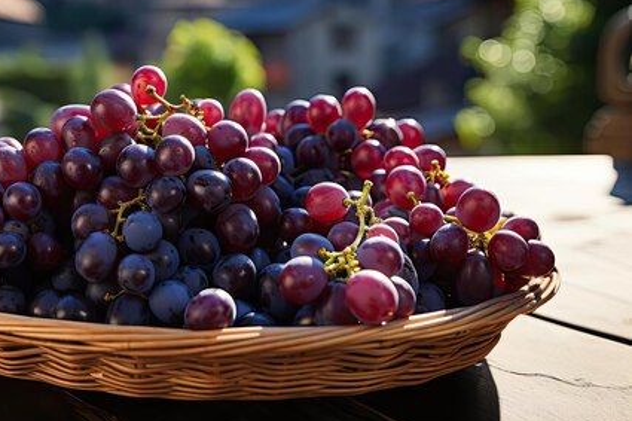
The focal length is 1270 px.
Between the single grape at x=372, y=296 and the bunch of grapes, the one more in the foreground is the single grape.
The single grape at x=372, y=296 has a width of 24 mm.
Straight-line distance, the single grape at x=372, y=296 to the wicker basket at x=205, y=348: 73 mm.
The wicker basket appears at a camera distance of 515 mm.
